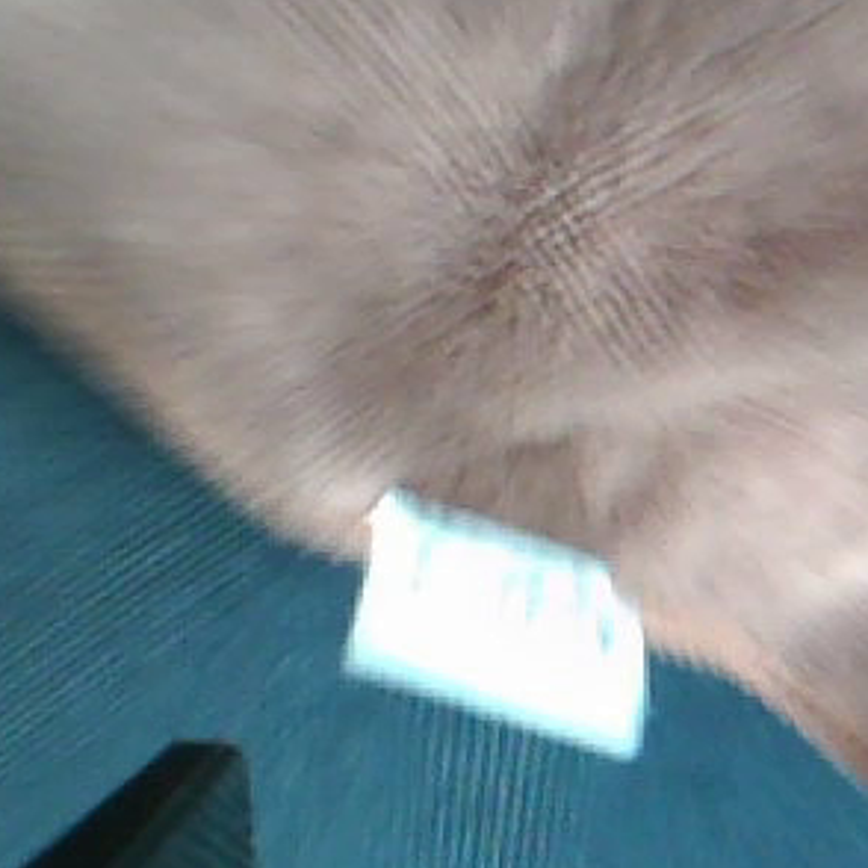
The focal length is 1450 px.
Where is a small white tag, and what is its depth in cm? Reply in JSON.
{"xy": [497, 621], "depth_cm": 17.6}
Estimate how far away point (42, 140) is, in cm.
13.8
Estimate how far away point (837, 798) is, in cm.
20.1
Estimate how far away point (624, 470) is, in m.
0.166
